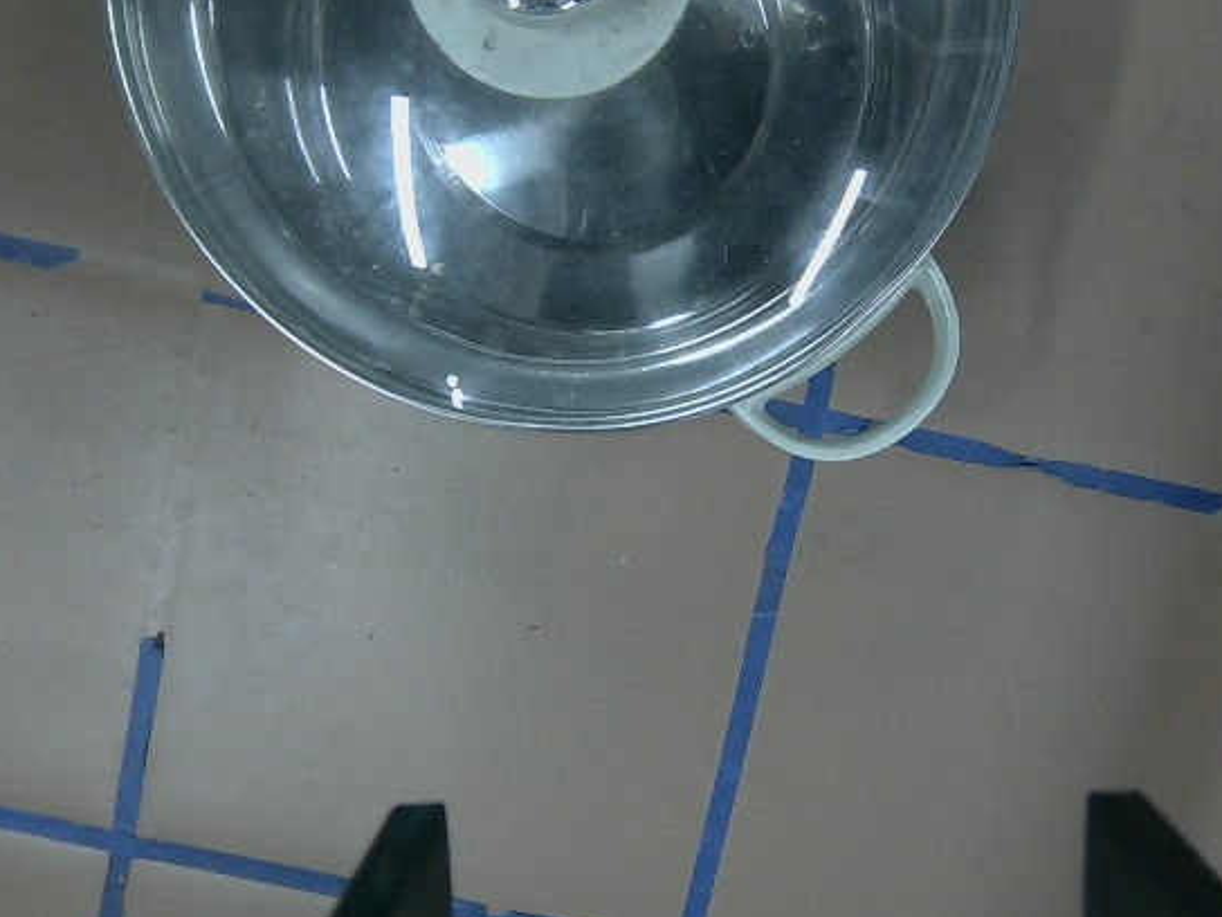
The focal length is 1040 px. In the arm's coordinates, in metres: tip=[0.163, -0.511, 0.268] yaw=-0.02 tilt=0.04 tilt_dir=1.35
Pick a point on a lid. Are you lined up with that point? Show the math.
Lid: pixel (551, 162)
Spot straight below the gripper: (711, 548)
Error right in the picture: about -0.056 m
Error up in the picture: about 0.149 m
Picture right, in the arm's axes = (cos(yaw), sin(yaw)) = (cos(-0.02), sin(-0.02)) = (1.000, -0.020)
Picture up, in the arm's axes = (-sin(yaw), cos(yaw)) = (0.020, 1.000)
Move = error right * picture right + error up * picture up = -0.056 * (1.000, -0.020) + 0.149 * (0.020, 1.000) = (-0.053, 0.150) m
New position = tip + move = (0.163, -0.511) + (-0.053, 0.150) = (0.110, -0.361) m
Length of the move = sqrt((-0.053)^2 + 0.150^2) = 0.159 m
Lined up (within 0.02 m)? 0.159 >= 0.02, so no
